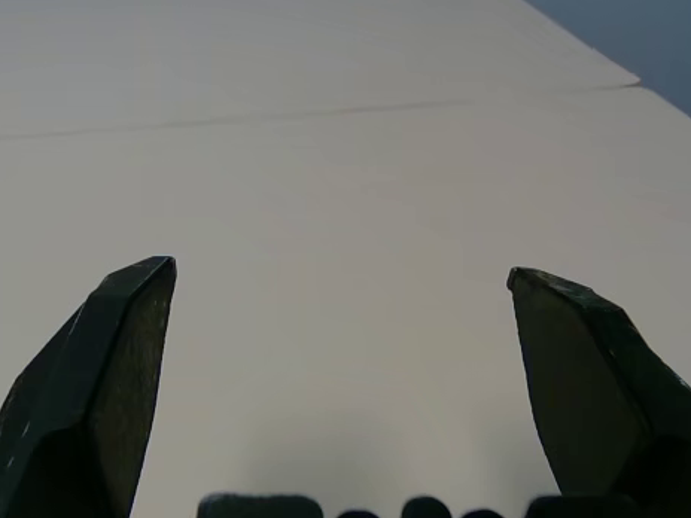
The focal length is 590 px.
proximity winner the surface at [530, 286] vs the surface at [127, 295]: The surface at [127, 295]
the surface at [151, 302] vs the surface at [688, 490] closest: The surface at [688, 490]
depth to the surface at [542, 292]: 11 cm
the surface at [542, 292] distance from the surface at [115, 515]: 8 cm
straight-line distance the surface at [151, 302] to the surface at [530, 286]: 7 cm
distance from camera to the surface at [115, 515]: 8 cm
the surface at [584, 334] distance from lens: 10 cm
